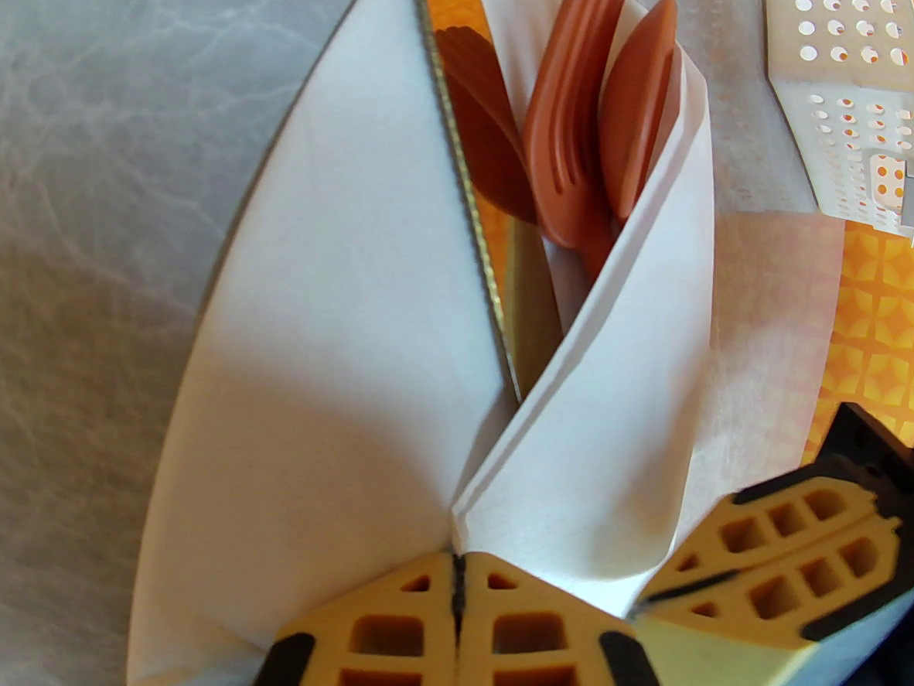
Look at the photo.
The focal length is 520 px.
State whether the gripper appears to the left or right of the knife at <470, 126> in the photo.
left
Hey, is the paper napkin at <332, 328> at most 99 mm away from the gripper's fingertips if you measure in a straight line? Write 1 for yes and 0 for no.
1
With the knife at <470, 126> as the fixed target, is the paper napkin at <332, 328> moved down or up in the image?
up
